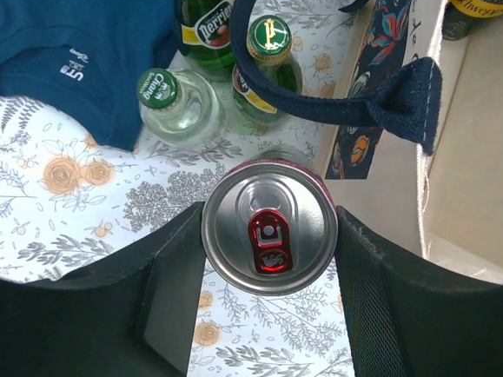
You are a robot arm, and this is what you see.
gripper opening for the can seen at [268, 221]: 0.05 metres
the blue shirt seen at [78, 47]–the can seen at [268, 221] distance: 0.36 metres
